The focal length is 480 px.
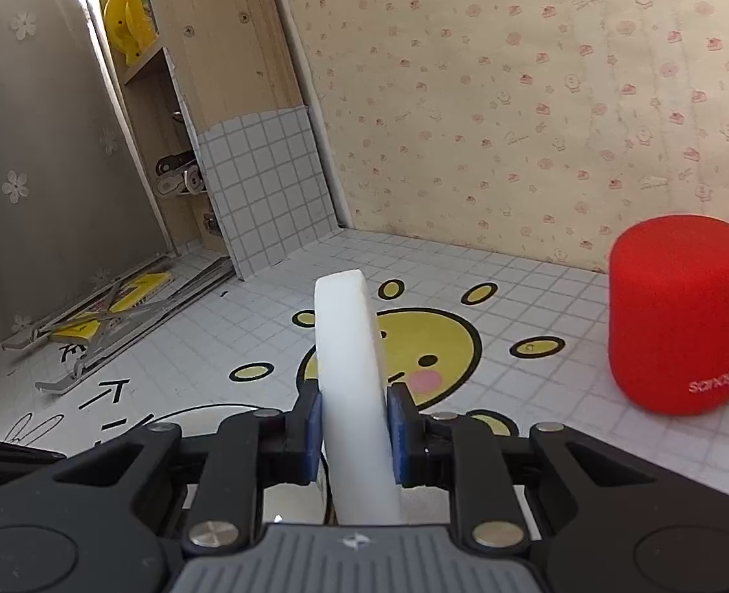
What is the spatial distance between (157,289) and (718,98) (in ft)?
1.83

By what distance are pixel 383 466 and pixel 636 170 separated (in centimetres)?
26.7

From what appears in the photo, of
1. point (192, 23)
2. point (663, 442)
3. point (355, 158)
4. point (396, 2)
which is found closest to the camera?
point (663, 442)

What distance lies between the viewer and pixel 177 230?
2.114 ft

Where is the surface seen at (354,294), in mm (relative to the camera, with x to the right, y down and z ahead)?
(-3, -1, 157)

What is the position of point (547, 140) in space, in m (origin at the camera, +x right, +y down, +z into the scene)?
(0.133, -0.111, 0.319)

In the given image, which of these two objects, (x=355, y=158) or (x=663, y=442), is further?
(x=355, y=158)

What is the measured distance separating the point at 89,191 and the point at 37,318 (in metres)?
0.19

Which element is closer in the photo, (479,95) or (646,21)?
(646,21)

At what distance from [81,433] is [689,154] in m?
0.46

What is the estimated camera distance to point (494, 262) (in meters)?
0.39

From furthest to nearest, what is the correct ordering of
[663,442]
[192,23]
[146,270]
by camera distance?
[146,270] > [192,23] > [663,442]

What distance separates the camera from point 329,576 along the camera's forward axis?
0.05m

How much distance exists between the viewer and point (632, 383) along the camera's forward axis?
0.674 feet

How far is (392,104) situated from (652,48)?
0.788 feet

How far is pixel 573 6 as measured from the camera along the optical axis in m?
0.24

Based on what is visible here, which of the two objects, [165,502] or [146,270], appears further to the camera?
[146,270]

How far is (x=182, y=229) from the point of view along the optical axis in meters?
0.65

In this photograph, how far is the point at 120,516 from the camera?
5.7 centimetres

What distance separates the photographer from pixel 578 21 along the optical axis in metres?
0.25

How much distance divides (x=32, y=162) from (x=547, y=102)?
0.56m

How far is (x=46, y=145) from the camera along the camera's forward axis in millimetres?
478

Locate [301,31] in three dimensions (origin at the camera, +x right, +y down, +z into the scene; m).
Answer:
(-0.063, -0.268, 0.437)
